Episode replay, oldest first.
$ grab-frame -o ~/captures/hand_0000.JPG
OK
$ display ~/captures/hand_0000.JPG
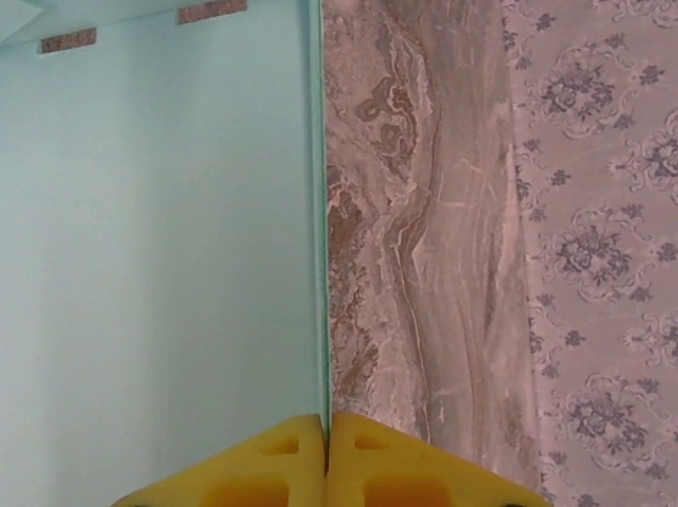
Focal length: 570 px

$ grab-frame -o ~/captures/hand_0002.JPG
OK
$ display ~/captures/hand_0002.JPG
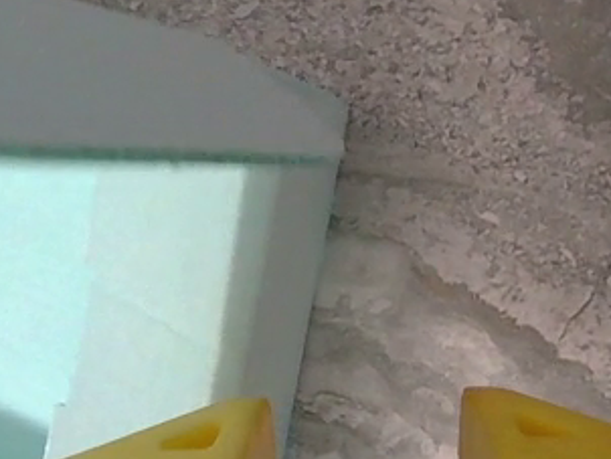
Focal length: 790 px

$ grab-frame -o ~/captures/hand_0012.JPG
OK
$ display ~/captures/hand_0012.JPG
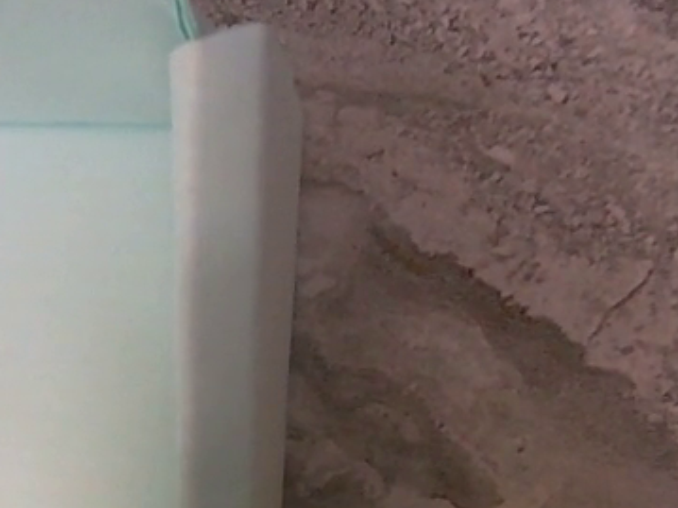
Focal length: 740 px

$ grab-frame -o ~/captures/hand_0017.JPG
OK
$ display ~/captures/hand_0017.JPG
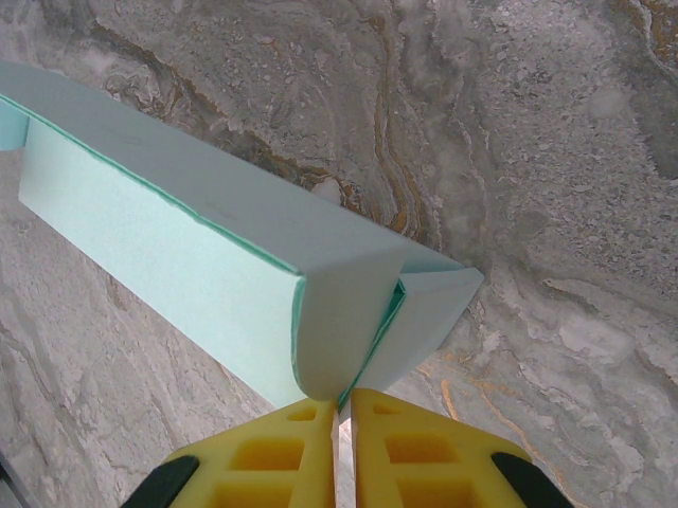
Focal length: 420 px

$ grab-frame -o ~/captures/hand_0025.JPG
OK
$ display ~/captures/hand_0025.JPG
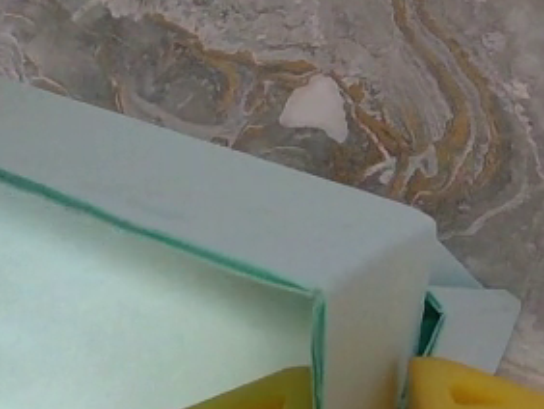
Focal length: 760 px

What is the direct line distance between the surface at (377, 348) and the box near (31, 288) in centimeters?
roughly 5.4 cm

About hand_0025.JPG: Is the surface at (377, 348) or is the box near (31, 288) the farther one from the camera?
the box near (31, 288)

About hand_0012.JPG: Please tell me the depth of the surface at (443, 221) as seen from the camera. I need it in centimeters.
roughly 9.3 cm

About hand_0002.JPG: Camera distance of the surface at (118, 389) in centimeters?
roughly 14.4 cm

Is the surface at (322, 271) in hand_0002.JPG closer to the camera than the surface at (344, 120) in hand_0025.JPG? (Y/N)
Y

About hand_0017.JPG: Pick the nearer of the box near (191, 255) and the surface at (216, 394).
the box near (191, 255)

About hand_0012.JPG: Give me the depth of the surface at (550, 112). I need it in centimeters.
roughly 9.1 cm

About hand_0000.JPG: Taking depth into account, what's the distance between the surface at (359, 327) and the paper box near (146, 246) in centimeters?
roughly 13.7 cm

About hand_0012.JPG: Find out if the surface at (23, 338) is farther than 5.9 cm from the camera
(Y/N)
Y

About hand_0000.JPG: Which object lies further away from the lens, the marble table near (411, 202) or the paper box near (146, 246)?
the marble table

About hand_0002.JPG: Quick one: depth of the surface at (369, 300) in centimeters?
roughly 15.6 cm

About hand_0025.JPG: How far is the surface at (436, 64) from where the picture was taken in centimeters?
roughly 20.5 cm

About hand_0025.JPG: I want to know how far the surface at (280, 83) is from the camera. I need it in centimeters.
roughly 22.3 cm

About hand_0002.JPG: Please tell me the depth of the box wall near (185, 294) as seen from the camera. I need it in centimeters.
roughly 13.6 cm

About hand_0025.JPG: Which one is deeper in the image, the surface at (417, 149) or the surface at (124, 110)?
the surface at (124, 110)

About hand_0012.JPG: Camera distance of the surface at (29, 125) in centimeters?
roughly 10.3 cm

